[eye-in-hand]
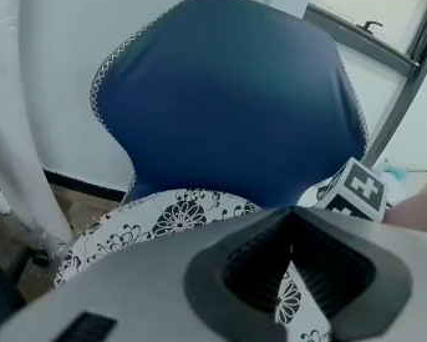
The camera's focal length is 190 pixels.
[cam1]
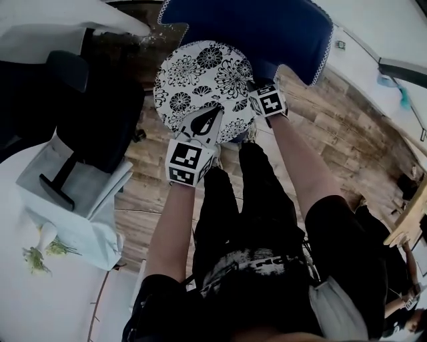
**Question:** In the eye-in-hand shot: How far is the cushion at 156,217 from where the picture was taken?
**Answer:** ~362 millimetres

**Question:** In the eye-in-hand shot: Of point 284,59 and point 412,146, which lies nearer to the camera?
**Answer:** point 284,59

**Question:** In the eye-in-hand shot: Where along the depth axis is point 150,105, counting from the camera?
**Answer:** ~302 millimetres

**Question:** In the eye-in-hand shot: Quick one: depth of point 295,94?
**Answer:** ~272 millimetres

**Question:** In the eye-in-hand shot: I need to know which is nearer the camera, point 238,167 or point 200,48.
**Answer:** point 200,48

